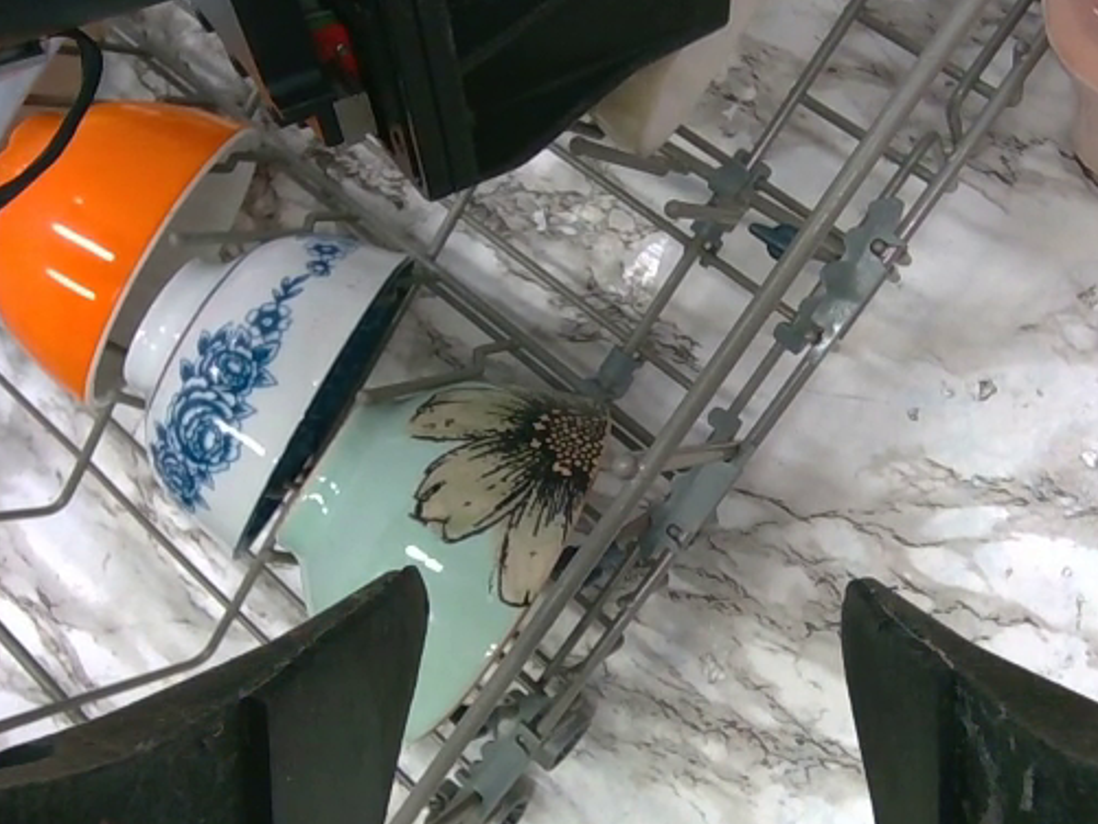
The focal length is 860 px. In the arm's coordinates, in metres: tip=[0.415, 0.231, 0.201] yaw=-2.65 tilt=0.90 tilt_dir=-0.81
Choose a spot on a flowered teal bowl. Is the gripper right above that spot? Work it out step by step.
Flowered teal bowl: pixel (463, 481)
Going straight down, the gripper lands at: (807, 527)
Gap right in the picture ≈ -0.067 m
Gap up in the picture ≈ 0.020 m
Picture right, in the arm's axes = (cos(yaw), sin(yaw)) = (cos(-2.65), sin(-2.65)) = (-0.882, -0.472)
Picture up, in the arm's axes = (-sin(yaw), cos(yaw)) = (0.472, -0.882)
Move = gap right × picture right + gap up × picture up = -0.067 × (-0.882, -0.472) + 0.020 × (0.472, -0.882) = (0.069, 0.014) m
Target = tip + move = (0.415, 0.231) + (0.069, 0.014) = (0.484, 0.245) m
Distance to move = √(0.069² + 0.014²) = 0.070 m
Lined up (within 0.02 m)? 0.070 ≥ 0.02, so no
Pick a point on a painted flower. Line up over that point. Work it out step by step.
Painted flower: pixel (520, 470)
Going straight down, the gripper lands at: (807, 527)
Gap right in the picture ≈ -0.056 m
Gap up in the picture ≈ 0.023 m
Picture right, in the arm's axes = (cos(yaw), sin(yaw)) = (cos(-2.65), sin(-2.65)) = (-0.882, -0.472)
Picture up, in the arm's axes = (-sin(yaw), cos(yaw)) = (0.472, -0.882)
Move = gap right × picture right + gap up × picture up = -0.056 × (-0.882, -0.472) + 0.023 × (0.472, -0.882) = (0.060, 0.006) m
Target = tip + move = (0.415, 0.231) + (0.060, 0.006) = (0.475, 0.237) m
Distance to move = √(0.060² + 0.006²) = 0.060 m
Already lined up (within 0.02 m)? 0.060 ≥ 0.02, so no
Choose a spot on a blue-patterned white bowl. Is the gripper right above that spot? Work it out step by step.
Blue-patterned white bowl: pixel (257, 347)
Going straight down, the gripper lands at: (807, 527)
Gap right in the picture ≈ -0.133 m
Gap up in the picture ≈ 0.059 m
Picture right, in the arm's axes = (cos(yaw), sin(yaw)) = (cos(-2.65), sin(-2.65)) = (-0.882, -0.472)
Picture up, in the arm's axes = (-sin(yaw), cos(yaw)) = (0.472, -0.882)
Move = gap right × picture right + gap up × picture up = -0.133 × (-0.882, -0.472) + 0.059 × (0.472, -0.882) = (0.145, 0.011) m
Target = tip + move = (0.415, 0.231) + (0.145, 0.011) = (0.560, 0.242) m
Distance to move = √(0.145² + 0.011²) = 0.145 m
Lined up (within 0.02 m)? 0.145 ≥ 0.02, so no
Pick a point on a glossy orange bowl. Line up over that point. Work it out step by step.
Glossy orange bowl: pixel (82, 250)
Going straight down, the gripper lands at: (807, 527)
Gap right in the picture ≈ -0.203 m
Gap up in the picture ≈ 0.094 m
Picture right, in the arm's axes = (cos(yaw), sin(yaw)) = (cos(-2.65), sin(-2.65)) = (-0.882, -0.472)
Picture up, in the arm's axes = (-sin(yaw), cos(yaw)) = (0.472, -0.882)
Move = gap right × picture right + gap up × picture up = -0.203 × (-0.882, -0.472) + 0.094 × (0.472, -0.882) = (0.223, 0.013) m
Target = tip + move = (0.415, 0.231) + (0.223, 0.013) = (0.638, 0.244) m
Distance to move = √(0.223² + 0.013²) = 0.223 m
Already lined up (within 0.02 m)? 0.223 ≥ 0.02, so no
